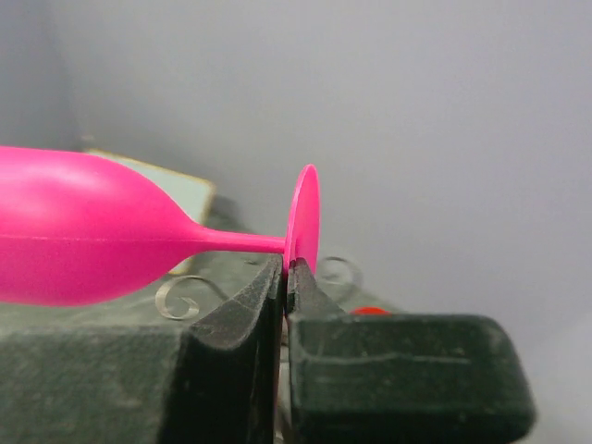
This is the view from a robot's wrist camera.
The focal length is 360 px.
How far does the spot at pixel <403, 417> lie from the point of view of this shot? (in centimeters) Roughly is fine. Answer: Looks like 3 centimeters.
Depth ordering question: the spot at pixel <258, 99> in front of the spot at pixel <298, 252> relative to the camera? Answer: No.
is the camera less than 130 centimeters away from the spot at pixel <437, 191> Answer: Yes.
What's the spatial distance between the spot at pixel <403, 417> and the spot at pixel <22, 172>? (in centimeters) Roughly is fine. Answer: Straight line: 18 centimeters.
how far the spot at pixel <298, 252> from the spot at pixel <231, 178>
(in centimeters) Roughly is fine. Answer: 71 centimeters
the depth at the spot at pixel <231, 178>? (in centimeters) Roughly is fine. Answer: Roughly 84 centimeters.
How far into the scene is the spot at pixel <22, 172>, counting from the camera? (in centimeters) Roughly is fine. Answer: 16 centimeters from the camera.
